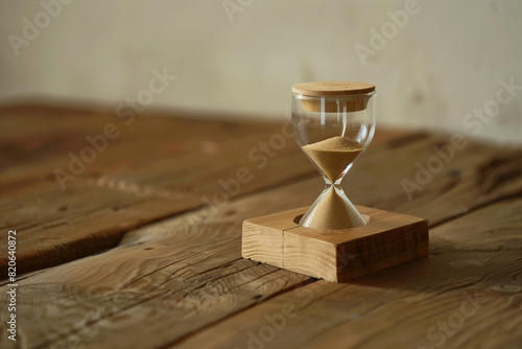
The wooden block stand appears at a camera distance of 0.584 m.
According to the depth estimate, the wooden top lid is 0.604 m from the camera.
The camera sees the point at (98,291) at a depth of 0.577 m.
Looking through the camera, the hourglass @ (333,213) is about 0.616 m away.
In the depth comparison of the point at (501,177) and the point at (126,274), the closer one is the point at (126,274).
